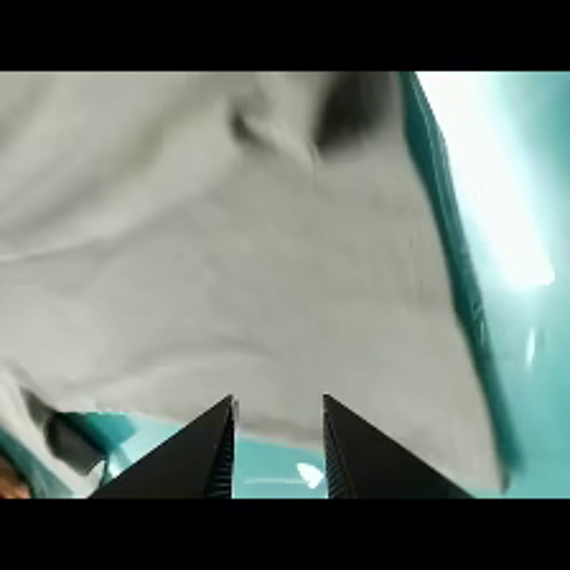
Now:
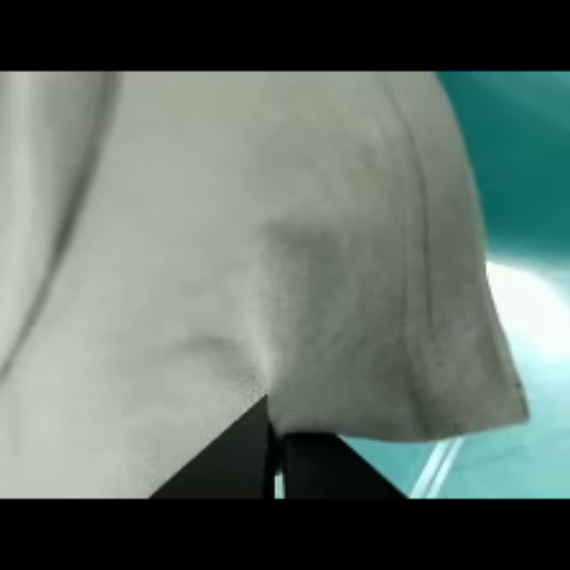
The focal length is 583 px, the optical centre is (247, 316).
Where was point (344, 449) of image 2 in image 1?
on the gripper
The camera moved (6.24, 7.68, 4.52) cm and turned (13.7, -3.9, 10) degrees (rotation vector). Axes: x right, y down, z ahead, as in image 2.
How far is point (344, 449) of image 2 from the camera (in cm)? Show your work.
Match in image 1: it moves with the camera, so can't triangulate
Estimated depth ≈ 15.2 cm
